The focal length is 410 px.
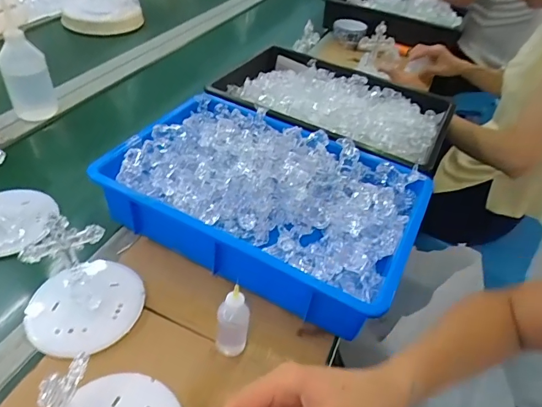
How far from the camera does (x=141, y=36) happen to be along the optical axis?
1.20 meters

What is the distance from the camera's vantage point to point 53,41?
1.20 meters

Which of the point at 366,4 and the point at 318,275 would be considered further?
the point at 366,4

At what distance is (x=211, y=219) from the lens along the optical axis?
0.56 metres

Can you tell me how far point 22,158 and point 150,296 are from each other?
540mm

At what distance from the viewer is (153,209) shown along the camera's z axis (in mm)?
504

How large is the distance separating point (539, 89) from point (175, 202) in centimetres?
68.1

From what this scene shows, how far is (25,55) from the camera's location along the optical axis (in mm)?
719

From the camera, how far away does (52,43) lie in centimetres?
120.8

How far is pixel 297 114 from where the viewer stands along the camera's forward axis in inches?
29.14

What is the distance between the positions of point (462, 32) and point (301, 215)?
3.123 ft

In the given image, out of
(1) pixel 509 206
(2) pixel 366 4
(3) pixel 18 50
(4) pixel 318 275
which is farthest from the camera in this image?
(2) pixel 366 4

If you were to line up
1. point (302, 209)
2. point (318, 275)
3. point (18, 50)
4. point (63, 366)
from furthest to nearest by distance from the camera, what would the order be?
point (18, 50)
point (302, 209)
point (318, 275)
point (63, 366)

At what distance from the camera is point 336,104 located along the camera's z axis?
0.73 meters

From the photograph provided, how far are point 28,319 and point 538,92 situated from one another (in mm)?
884

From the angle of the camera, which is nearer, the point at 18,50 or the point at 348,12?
the point at 18,50

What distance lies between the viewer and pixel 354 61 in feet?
3.64

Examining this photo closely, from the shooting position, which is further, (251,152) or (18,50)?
(18,50)

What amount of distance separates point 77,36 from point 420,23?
966 millimetres

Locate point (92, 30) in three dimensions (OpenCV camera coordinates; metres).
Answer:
(-0.502, -0.488, 1.159)

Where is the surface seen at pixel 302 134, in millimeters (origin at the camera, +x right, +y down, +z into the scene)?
(50, -108, 644)

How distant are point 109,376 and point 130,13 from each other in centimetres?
108.2

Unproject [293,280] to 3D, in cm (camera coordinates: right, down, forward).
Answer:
(2.5, 8.4, 45.3)
